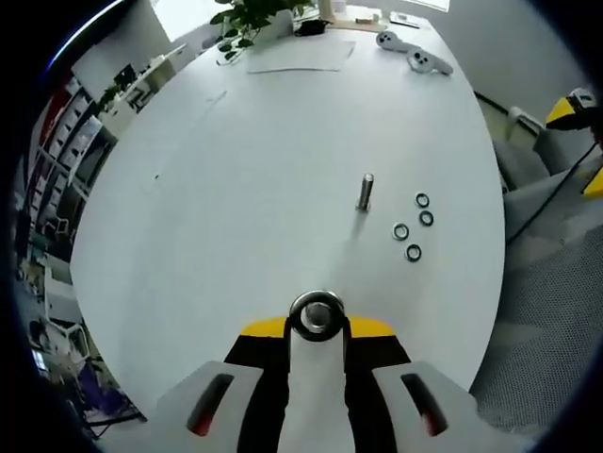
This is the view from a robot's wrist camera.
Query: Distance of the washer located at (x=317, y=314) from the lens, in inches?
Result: 5.0 inches
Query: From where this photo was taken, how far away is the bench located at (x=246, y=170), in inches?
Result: 10.2 inches
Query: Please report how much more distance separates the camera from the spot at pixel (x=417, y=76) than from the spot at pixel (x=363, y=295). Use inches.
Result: 4.5 inches
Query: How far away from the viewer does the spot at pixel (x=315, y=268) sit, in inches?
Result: 8.0 inches
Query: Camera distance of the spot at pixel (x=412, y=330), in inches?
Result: 6.6 inches
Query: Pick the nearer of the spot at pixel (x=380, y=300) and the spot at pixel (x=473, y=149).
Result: the spot at pixel (x=380, y=300)
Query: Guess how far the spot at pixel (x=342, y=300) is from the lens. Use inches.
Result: 7.5 inches
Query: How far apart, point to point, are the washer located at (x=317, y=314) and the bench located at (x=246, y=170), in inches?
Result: 8.5 inches
